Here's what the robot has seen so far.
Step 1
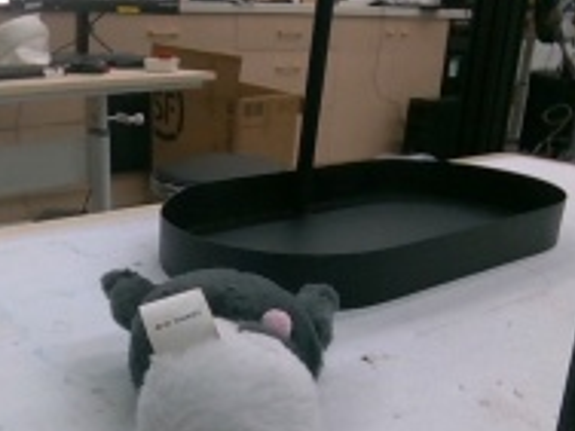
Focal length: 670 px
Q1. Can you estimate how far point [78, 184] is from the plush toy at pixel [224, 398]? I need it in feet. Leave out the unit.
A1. 7

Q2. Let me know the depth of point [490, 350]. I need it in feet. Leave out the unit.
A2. 1

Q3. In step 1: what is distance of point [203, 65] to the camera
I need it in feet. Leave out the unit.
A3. 8

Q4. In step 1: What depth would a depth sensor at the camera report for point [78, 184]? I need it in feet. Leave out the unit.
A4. 7

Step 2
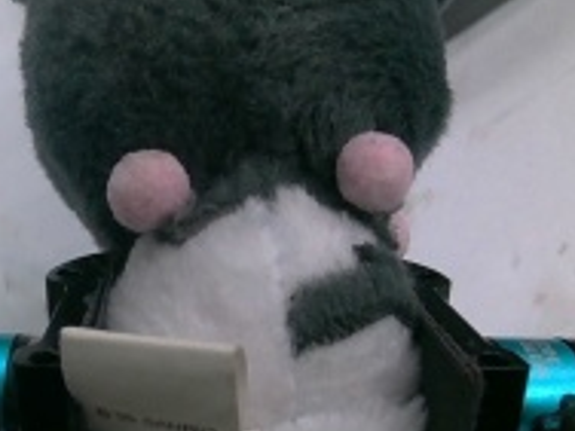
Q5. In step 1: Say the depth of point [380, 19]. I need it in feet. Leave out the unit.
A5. 11

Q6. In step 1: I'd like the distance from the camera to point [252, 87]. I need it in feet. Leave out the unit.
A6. 8

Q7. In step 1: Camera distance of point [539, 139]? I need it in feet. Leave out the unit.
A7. 12

